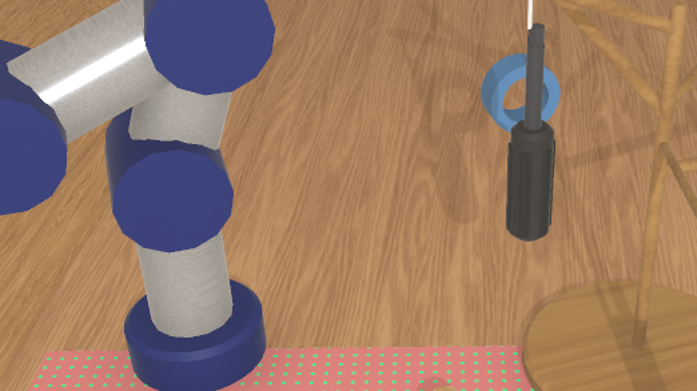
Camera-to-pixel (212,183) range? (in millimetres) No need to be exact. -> About 604 millimeters
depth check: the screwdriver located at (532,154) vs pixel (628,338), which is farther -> Pixel (628,338)
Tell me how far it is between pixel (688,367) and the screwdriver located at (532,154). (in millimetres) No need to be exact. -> About 196 millimeters
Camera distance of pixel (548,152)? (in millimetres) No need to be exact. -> About 551 millimeters
